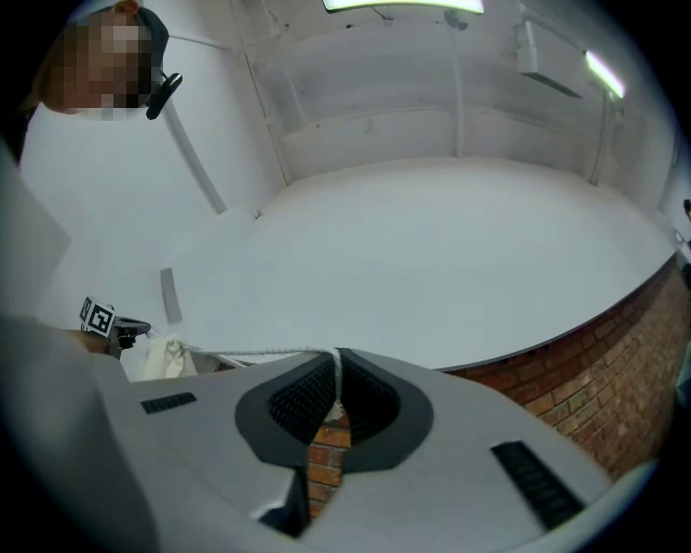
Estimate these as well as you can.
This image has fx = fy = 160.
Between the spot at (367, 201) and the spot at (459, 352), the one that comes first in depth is the spot at (459, 352).
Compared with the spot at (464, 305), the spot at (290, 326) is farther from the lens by 8 cm.
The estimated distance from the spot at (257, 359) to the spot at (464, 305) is 56 cm.
